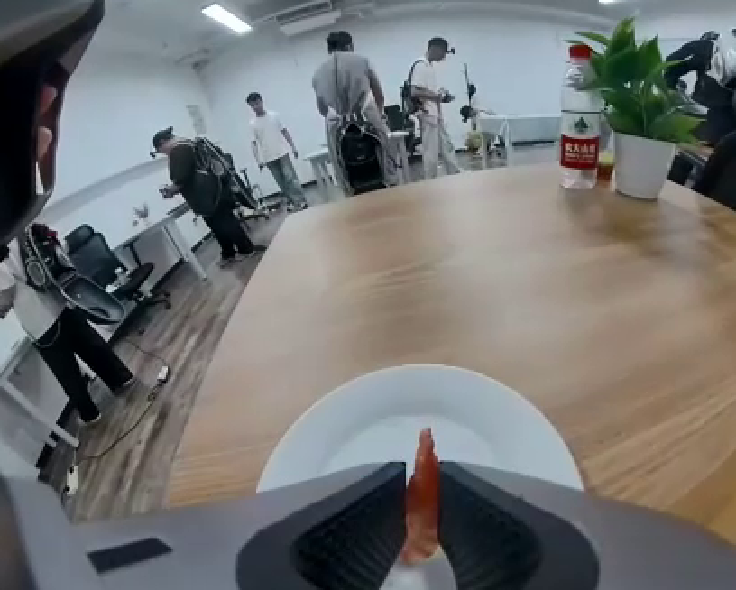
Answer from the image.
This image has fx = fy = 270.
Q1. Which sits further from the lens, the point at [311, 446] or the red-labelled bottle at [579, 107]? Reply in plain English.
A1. The red-labelled bottle at [579, 107] is the more distant one.

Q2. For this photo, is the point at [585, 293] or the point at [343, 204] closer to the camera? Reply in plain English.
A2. The point at [585, 293], it seems.

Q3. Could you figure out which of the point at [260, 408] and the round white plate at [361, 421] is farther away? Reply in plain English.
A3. The point at [260, 408] is further.

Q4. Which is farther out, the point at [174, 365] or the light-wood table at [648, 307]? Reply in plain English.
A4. That's the point at [174, 365].

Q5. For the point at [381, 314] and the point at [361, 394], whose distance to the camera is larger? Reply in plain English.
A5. I think the point at [381, 314].

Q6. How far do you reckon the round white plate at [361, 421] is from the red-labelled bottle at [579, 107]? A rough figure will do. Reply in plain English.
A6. That's roughly 477 millimeters.

